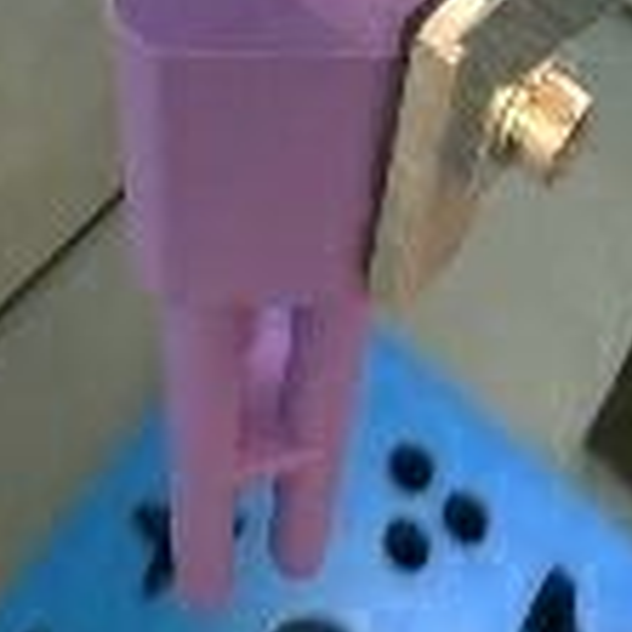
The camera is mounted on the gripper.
> What's the depth to the spot at pixel [566, 452]?
443mm
> Guess how far the spot at pixel [401, 532] is from the lens.
368mm
> Report the point-to-point distance between the spot at pixel [355, 526] and the spot at pixel [202, 25].
253mm
> depth from camera for the spot at pixel [48, 2]
452mm
> Measure the spot at pixel [577, 572] to the spot at pixel [401, 532], straight line.
68mm
